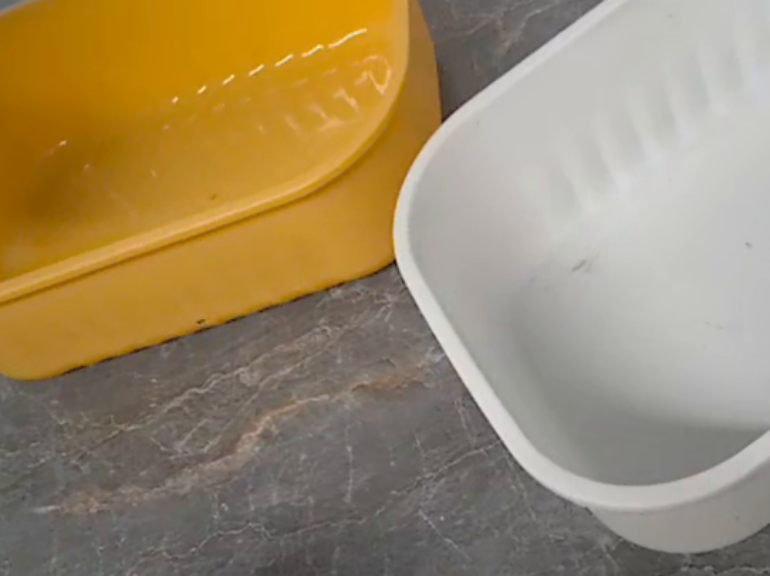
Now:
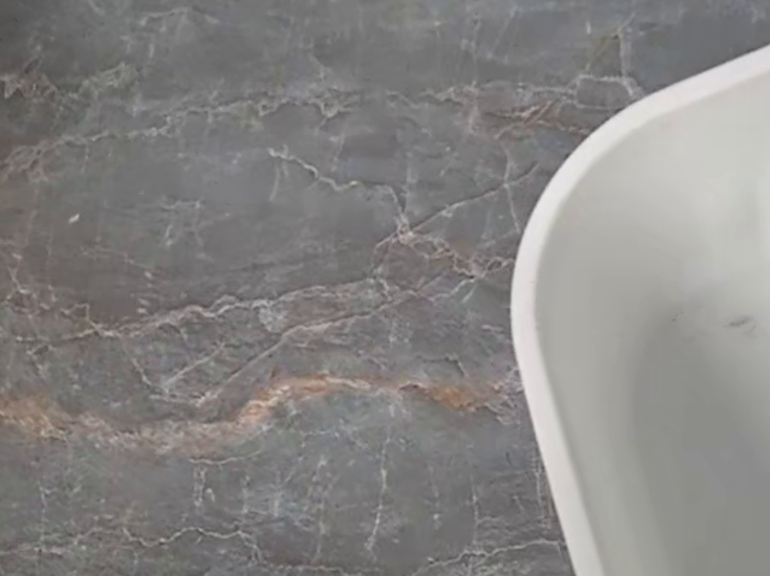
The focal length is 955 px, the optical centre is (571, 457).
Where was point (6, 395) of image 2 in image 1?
[60, 494]
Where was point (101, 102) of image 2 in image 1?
hidden
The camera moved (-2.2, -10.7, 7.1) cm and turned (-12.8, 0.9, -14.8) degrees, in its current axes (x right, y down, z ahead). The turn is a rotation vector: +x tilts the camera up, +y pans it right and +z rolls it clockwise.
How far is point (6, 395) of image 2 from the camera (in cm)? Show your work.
Match in image 1: (60, 494)
Lens distortion: small
Without the rotation = (60, 494) rotated by (12.8, -0.9, 14.8) degrees = (60, 139)
Disparity in y = 139 - 395 = -256 px
Pixels from centre = 139 - 457 = -318 px
Depth = (focal length * move down - pixels from centre * move ahead) / disparity = (955 * (-10.7) - (-318) * 7.1) / (-256) = (-10218.5 - (-2257.8)) / (-256) = -7960.7 / (-256) = 31.1 cm
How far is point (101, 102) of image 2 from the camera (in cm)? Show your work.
Match in image 1: hidden, so can't triangulate
Estimated depth: about 33.2 cm
